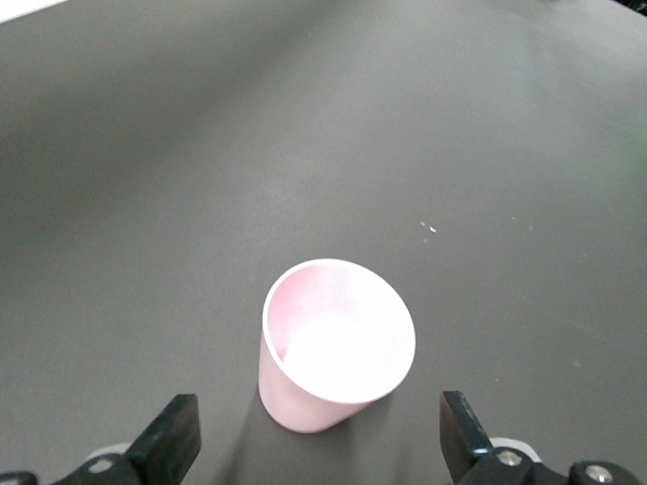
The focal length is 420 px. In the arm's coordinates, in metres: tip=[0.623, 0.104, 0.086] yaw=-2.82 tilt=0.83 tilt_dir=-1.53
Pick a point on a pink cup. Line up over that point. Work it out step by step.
Pink cup: at (314, 360)
Where the gripper would land: (287, 473)
Gap right in the picture ≈ 0.012 m
Gap up in the picture ≈ 0.067 m
Picture right, in the arm's axes = (cos(yaw), sin(yaw)) = (cos(-2.82), sin(-2.82)) = (-0.949, -0.316)
Picture up, in the arm's axes = (-sin(yaw), cos(yaw)) = (0.316, -0.949)
Move = gap right × picture right + gap up × picture up = 0.012 × (-0.949, -0.316) + 0.067 × (0.316, -0.949) = (0.010, -0.067) m
Target = tip + move = (0.623, 0.104) + (0.010, -0.067) = (0.633, 0.037) m
Distance to move = √(0.010² + (-0.067)²) = 0.068 m
Lined up before the move (within 0.02 m)? 0.068 ≥ 0.02, so no
